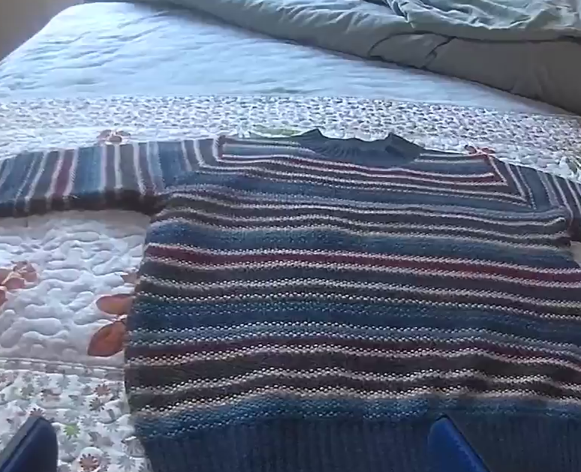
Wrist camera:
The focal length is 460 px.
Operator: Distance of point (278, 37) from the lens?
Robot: Approx. 47.2 in
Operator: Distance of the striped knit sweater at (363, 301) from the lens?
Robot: Approx. 17.1 in
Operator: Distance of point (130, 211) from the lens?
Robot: Approx. 20.5 in
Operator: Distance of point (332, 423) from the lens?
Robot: Approx. 13.3 in
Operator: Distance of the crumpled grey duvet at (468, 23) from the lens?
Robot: Approx. 38.3 in
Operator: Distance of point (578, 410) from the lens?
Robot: Approx. 14.0 in
